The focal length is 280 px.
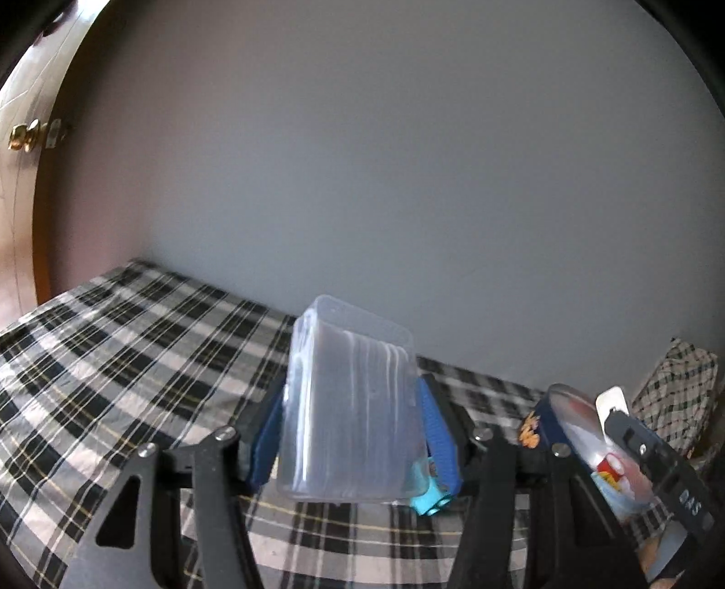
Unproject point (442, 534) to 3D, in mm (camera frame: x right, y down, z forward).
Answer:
(65, 183, 149)

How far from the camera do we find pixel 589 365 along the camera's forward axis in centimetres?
46.7

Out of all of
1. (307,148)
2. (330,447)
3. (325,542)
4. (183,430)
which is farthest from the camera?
(307,148)

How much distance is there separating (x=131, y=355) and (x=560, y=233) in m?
0.601

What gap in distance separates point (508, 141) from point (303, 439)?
439 millimetres

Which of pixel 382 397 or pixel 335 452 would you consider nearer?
pixel 335 452

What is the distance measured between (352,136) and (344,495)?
1.243ft

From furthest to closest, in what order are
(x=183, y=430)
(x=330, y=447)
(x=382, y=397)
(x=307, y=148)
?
1. (x=307, y=148)
2. (x=183, y=430)
3. (x=382, y=397)
4. (x=330, y=447)

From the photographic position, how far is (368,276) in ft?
1.295

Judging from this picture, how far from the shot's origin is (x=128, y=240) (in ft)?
1.174

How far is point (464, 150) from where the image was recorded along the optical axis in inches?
13.29

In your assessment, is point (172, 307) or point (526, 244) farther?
point (526, 244)

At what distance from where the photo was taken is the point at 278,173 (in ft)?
1.134

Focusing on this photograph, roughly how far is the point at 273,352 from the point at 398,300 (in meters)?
0.194

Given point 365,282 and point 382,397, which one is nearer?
point 382,397

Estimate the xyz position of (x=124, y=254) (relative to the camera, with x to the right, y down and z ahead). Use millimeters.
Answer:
(-423, -80, 364)

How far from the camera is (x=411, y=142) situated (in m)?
0.336

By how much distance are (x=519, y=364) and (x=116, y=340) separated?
0.606m

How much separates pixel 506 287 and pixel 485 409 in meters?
0.190

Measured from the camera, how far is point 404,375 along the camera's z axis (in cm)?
11.7

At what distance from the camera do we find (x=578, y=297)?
411 mm

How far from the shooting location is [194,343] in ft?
0.846

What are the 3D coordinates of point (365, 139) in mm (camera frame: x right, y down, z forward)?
(5, -208, 334)
